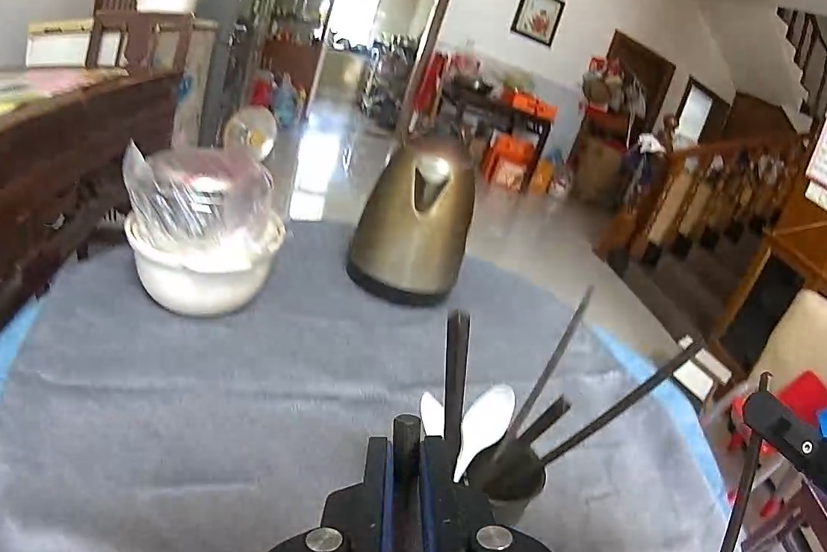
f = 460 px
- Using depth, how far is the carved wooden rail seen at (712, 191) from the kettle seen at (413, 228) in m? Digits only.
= 3.4
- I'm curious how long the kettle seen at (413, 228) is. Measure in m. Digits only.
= 0.2
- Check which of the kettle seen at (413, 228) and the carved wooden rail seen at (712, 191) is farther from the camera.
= carved wooden rail
